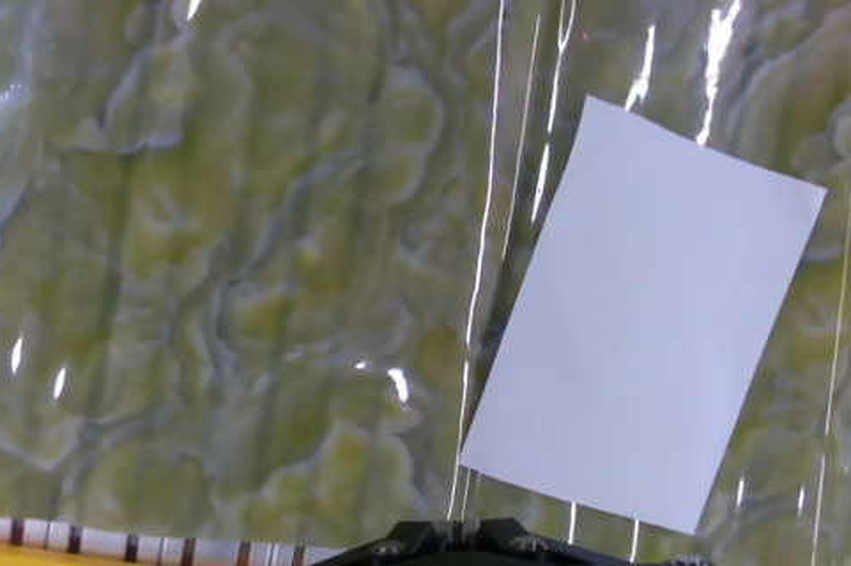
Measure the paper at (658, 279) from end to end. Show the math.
Physical span ≈ 29.7 cm
Opposite edges: (579, 502), (705, 149)
Span in pixels = √((705 − 579)² + (502 − 149)²) = 375 px
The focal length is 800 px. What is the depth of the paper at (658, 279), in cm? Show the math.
Distance from the camera = focal length × physical span ÷ span in pixels = 800 × 29.7 ÷ 375 = 63.4 cm
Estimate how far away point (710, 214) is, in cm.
63.5
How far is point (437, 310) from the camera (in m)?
0.607
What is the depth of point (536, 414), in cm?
62.9
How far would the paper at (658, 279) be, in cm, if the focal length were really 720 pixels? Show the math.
Distance from the camera = focal length × physical span ÷ span in pixels = 720 × 29.7 ÷ 375 = 57.0 cm
